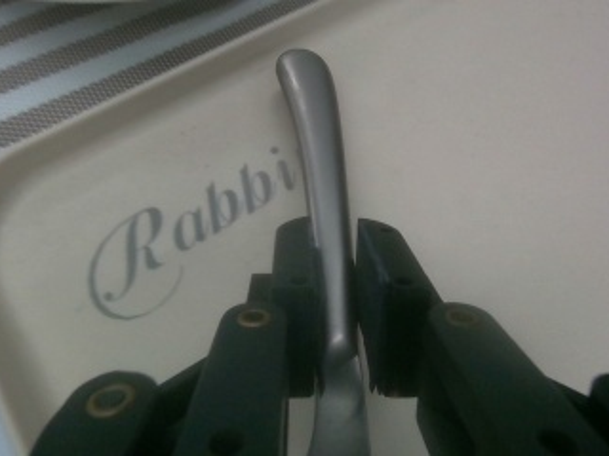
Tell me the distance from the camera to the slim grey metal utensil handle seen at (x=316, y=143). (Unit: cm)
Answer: Close to 11.4 cm.
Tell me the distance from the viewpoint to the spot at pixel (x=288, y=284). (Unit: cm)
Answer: About 7.8 cm.
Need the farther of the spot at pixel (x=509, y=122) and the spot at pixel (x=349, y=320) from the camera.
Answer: That's the spot at pixel (x=509, y=122).
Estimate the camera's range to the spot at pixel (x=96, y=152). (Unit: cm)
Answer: About 14.2 cm.
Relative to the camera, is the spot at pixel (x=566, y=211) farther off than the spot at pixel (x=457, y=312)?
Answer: Yes
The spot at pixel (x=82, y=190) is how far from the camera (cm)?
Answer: About 13.8 cm.
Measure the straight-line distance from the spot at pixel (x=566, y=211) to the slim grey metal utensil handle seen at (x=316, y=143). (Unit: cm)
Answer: Estimated: 10.0 cm.
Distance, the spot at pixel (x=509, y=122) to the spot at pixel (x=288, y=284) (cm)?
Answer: Close to 12.9 cm.
